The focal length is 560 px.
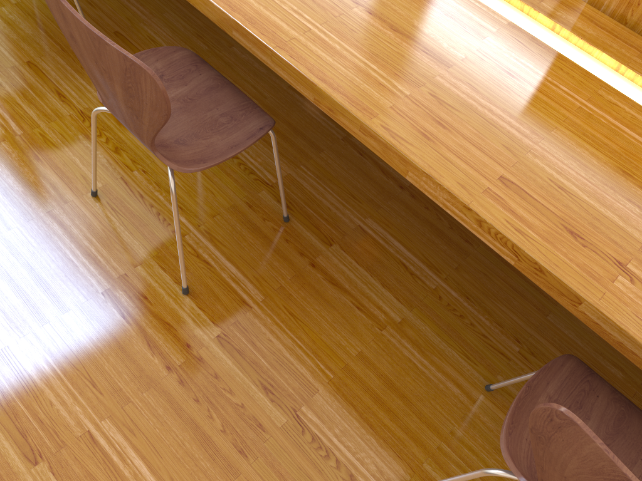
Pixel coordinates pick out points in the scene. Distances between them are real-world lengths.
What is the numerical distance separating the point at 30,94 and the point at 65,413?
1.04 meters

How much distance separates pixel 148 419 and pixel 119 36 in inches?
53.5

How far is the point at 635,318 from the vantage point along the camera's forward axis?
2.84 feet

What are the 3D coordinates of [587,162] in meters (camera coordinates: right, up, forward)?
(0.50, 0.15, 1.05)

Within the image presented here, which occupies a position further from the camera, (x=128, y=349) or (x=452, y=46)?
(x=128, y=349)

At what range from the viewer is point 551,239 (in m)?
0.93

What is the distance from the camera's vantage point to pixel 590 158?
3.46ft

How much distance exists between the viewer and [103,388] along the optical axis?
128 centimetres

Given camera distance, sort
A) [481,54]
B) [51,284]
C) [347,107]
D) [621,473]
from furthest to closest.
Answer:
[51,284]
[481,54]
[347,107]
[621,473]

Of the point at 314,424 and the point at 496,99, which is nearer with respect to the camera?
the point at 496,99

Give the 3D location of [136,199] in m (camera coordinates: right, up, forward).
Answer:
(-0.52, 0.12, 1.58)

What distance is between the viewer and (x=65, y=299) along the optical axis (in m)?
1.39

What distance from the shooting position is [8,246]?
56.9 inches

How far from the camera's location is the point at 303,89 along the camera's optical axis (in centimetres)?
110

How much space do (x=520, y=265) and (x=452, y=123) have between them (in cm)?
30

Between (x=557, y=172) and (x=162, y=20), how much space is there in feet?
5.20

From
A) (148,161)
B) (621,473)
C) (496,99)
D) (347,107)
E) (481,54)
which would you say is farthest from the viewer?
(148,161)

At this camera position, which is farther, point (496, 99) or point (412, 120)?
point (496, 99)

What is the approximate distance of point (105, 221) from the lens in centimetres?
153

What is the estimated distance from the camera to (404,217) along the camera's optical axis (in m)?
1.69

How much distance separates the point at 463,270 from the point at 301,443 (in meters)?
0.68

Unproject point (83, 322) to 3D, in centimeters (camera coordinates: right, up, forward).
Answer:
(-58, -20, 136)

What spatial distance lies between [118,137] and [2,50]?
0.55m
